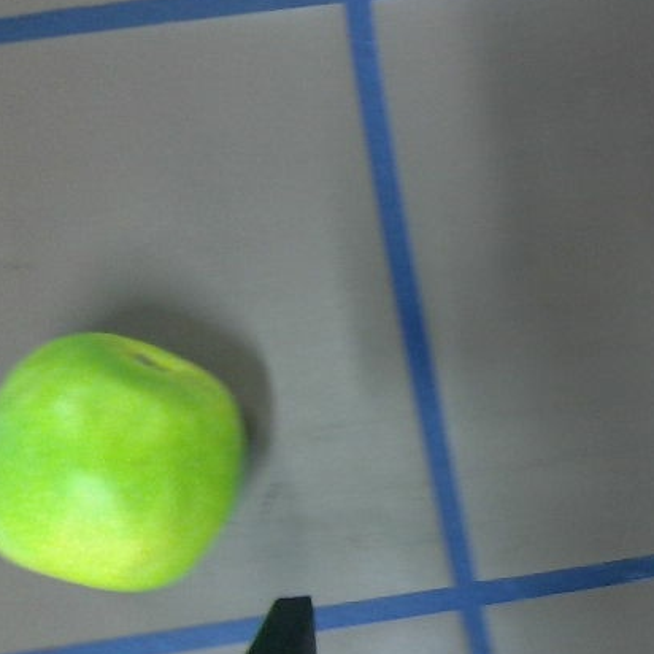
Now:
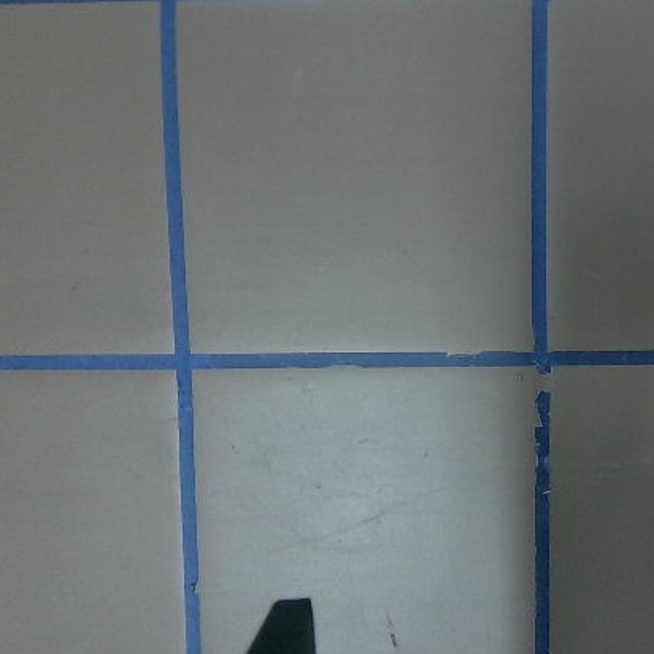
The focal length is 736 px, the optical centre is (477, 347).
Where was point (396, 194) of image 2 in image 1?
out of view
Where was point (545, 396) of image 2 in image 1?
out of view
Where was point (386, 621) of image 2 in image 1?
out of view
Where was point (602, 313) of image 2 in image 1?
out of view
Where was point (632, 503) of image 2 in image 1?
out of view
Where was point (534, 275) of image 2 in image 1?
out of view
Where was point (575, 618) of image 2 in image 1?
out of view
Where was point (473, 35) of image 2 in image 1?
out of view
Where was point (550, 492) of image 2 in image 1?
out of view
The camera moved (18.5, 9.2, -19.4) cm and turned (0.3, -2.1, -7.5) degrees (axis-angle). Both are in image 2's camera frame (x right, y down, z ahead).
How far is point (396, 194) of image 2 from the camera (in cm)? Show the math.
In image 1: out of view, so can't triangulate
Depth by eye ≈ 48.3 cm
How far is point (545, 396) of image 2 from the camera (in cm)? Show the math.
In image 1: out of view, so can't triangulate
Depth by eye ≈ 49.3 cm
